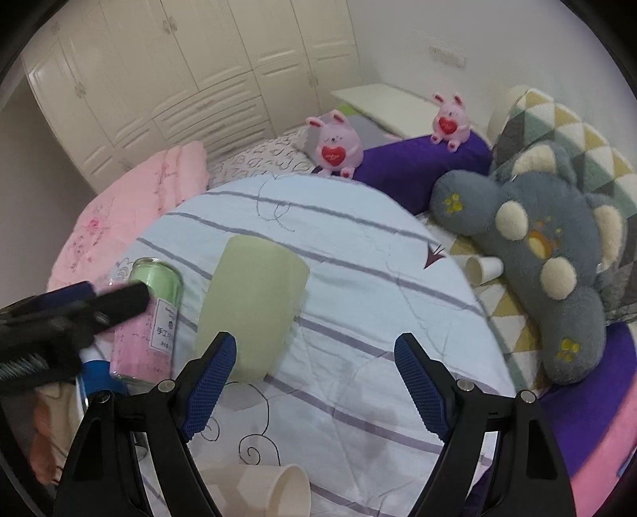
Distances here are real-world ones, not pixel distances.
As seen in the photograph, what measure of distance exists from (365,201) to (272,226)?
116 mm

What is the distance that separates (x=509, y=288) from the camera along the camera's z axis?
48.5 cm

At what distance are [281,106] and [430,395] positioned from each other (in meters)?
1.94

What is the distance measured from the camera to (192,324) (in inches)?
9.32

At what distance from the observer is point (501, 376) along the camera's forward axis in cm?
15.9

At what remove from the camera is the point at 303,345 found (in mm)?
202

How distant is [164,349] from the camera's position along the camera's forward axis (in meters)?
0.20

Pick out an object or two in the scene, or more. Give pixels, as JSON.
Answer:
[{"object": "paper cup", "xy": [275, 489]}]

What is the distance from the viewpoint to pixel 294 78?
1352mm

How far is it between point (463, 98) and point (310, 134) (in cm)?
76.8

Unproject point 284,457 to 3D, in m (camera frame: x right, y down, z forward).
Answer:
(-0.024, 0.144, 0.152)

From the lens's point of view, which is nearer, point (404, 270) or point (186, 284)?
point (404, 270)

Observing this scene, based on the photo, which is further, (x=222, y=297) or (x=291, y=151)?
(x=291, y=151)

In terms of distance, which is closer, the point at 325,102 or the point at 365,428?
the point at 365,428

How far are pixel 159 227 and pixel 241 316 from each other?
30.3cm

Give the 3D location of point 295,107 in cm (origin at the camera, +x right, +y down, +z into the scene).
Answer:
(-14.1, -124.6, 154.3)

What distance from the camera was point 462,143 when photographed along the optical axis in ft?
1.72

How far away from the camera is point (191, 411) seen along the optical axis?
6.2 centimetres
